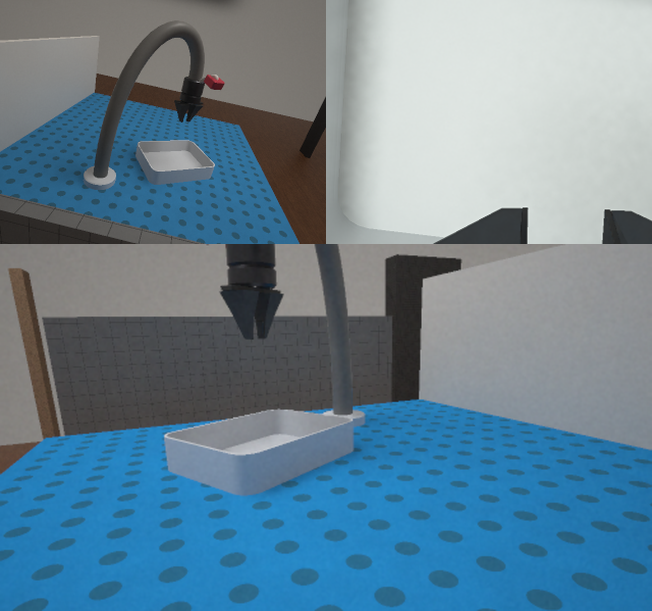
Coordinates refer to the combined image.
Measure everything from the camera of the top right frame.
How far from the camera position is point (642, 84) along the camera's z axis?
0.31 metres

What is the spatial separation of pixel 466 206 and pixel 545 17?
0.399ft

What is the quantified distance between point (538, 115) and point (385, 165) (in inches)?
3.74

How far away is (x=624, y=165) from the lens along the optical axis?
31.9 centimetres

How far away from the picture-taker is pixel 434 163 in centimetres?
32.6

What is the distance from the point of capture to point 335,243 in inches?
12.23

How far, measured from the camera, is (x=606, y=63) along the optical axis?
30.5 centimetres

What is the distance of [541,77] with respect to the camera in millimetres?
309

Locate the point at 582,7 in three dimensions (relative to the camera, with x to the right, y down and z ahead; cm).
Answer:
(5.2, -6.3, 29.8)

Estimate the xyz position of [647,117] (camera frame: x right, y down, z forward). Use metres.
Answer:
(0.092, -0.002, 0.311)

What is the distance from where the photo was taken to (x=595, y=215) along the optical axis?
328 mm

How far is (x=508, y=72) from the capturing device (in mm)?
310

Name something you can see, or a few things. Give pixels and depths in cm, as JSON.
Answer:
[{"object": "tray", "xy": [529, 89], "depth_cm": 31.1}]
